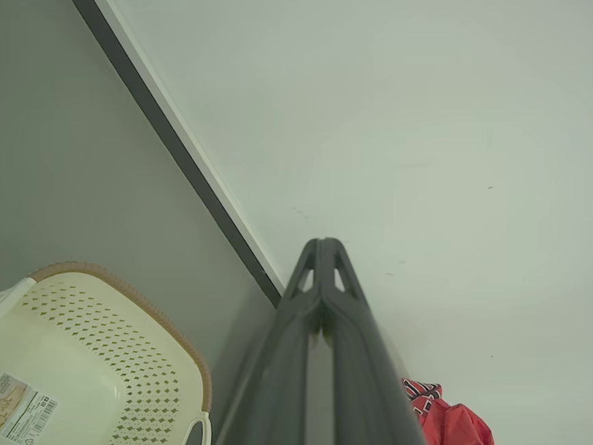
Which has the lower depth value, point 42,347 or point 334,73?
point 42,347
Point 88,102 is how far from the camera, in centimetres? Number only.
59.5
Which is nearest the camera out of point 90,82 and point 548,391?
point 90,82
need distance point 88,102 to point 334,73
[centimetres] Number only.
42.7
distance camera point 179,294
[centimetres] Number only.
67.8
From where this photo was taken, how far away is point 394,158, in centimetres? Number only.
62.2
What's the as-the-crow-flies distance from point 548,391 to point 179,294, in centimetres? Number only.
100.4
